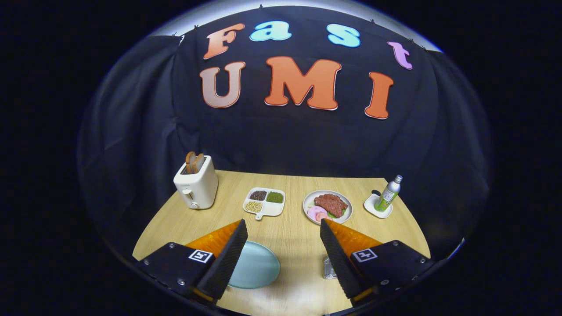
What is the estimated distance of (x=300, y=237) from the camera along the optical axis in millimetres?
409

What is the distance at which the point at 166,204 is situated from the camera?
470mm

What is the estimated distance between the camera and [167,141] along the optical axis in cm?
71.2

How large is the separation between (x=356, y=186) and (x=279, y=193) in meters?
0.39

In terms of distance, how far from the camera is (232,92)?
2.057 feet

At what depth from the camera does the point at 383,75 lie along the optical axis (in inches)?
18.30

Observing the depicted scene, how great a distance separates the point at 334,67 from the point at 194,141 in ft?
3.16

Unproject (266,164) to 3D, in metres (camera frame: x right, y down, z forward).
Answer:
(-0.110, 0.003, 0.844)

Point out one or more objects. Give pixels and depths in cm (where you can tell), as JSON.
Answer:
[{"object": "small white dish", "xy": [371, 205], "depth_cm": 51.5}, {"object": "light wooden tabletop", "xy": [290, 237], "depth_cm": 40.8}, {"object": "black cloth booth wall", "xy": [298, 145], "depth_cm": 75.8}, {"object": "pale blue round plate", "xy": [257, 266], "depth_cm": 29.5}, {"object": "wire cutlery holder", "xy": [329, 268]}]

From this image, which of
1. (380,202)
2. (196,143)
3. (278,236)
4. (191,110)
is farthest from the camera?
(196,143)

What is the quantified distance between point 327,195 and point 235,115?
643 millimetres

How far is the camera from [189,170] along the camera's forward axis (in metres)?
0.47

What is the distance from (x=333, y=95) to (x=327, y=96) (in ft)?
0.11

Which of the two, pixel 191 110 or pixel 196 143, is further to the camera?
pixel 196 143

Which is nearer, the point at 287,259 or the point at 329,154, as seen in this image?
the point at 287,259

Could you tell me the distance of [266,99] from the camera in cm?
64.0

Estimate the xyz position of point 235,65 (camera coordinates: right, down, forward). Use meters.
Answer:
(-0.250, -0.579, 0.533)

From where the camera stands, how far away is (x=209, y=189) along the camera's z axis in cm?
50.0
